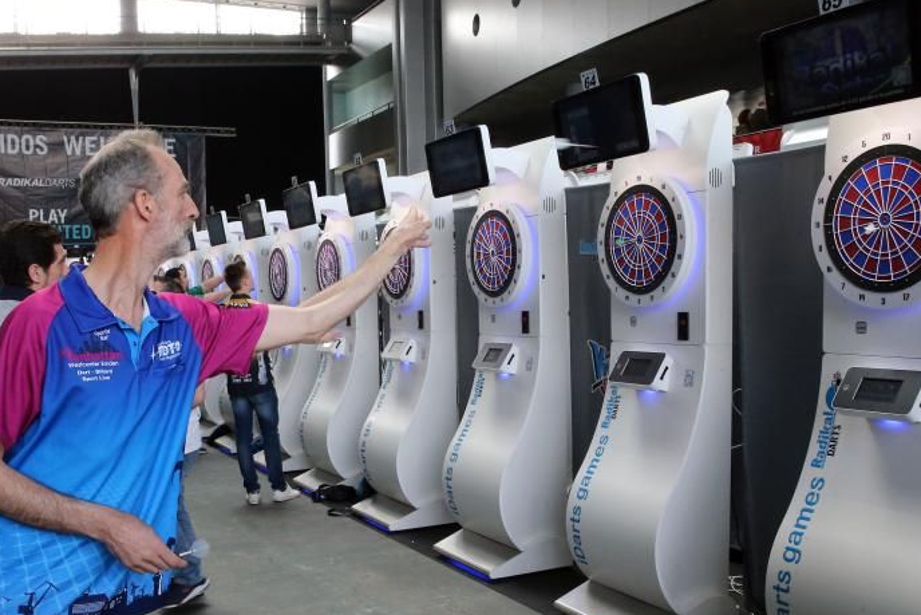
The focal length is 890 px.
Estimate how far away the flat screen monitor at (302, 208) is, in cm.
713.5
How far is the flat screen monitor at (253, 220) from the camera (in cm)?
831.2
